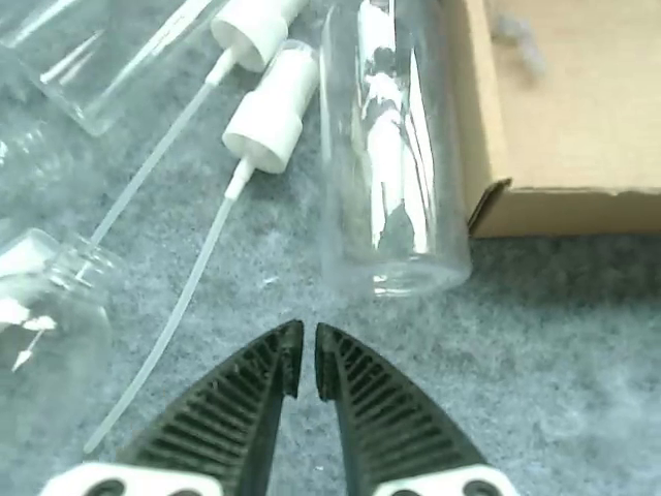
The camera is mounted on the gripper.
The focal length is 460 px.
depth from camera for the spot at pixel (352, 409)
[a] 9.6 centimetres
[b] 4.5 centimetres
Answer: a
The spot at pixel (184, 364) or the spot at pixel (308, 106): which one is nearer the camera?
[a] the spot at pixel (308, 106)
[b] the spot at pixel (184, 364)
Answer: b
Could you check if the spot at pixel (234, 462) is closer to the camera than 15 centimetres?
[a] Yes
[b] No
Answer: a
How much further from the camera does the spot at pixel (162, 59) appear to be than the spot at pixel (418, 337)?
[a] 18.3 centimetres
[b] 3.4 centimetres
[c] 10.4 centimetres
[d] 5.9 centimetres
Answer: b
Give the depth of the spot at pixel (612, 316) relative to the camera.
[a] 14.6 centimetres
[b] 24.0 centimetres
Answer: a
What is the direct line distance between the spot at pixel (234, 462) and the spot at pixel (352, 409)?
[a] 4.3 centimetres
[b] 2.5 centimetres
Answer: b
